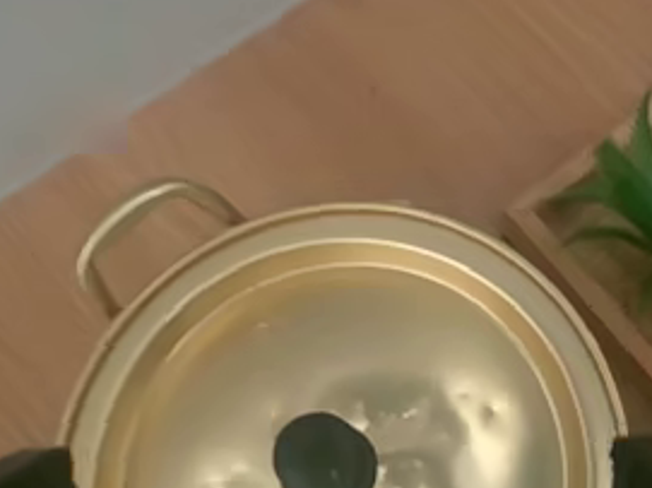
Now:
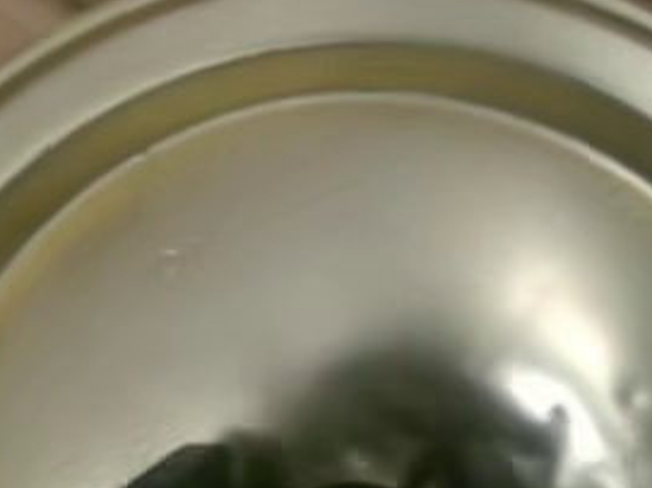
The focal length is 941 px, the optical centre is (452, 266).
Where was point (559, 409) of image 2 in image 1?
[429, 402]
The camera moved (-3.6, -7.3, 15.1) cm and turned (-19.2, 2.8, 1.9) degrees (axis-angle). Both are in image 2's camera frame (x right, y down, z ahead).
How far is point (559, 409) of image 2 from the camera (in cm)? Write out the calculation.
Same point in image 1: (429, 402)
Lens distortion: small
With the camera's turn undone = (429, 402) rotated by (19.2, -2.8, -1.9) degrees = (381, 85)
Shift in y = 85 - 409 = -324 px
Pixels from centre = 85 - 266 = -181 px
Depth = (focal length × move down - pixels from centre × move ahead) / shift = (941 × (-7.3) - (-181) × 15.1) / (-324) = (-6869.3 - (-2733.1)) / (-324) = -4136.2 / (-324) = 12.8 cm
